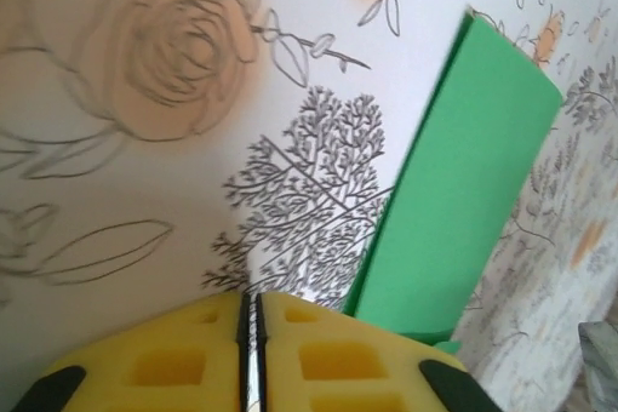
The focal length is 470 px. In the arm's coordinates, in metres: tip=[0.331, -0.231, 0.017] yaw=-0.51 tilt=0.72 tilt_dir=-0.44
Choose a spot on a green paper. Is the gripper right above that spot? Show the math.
Green paper: pixel (495, 106)
Spot straight below the gripper: (245, 306)
Offset right in the image ≈ 0.098 m
Offset up in the image ≈ 0.020 m
Image right, in the arm's axes = (cos(yaw), sin(yaw)) = (cos(-0.51), sin(-0.51)) = (0.873, -0.488)
Image up, in the arm's axes = (-sin(yaw), cos(yaw)) = (0.488, 0.873)
Move = offset right × image right + offset up × image up = 0.098 × (0.873, -0.488) + 0.020 × (0.488, 0.873) = (0.095, -0.030) m
Goal = tip + move = (0.331, -0.231) + (0.095, -0.030) = (0.426, -0.261) m
Distance to move = √(0.095² + (-0.030)²) = 0.100 m
Lined up (within 0.02 m)? 0.100 ≥ 0.02, so no
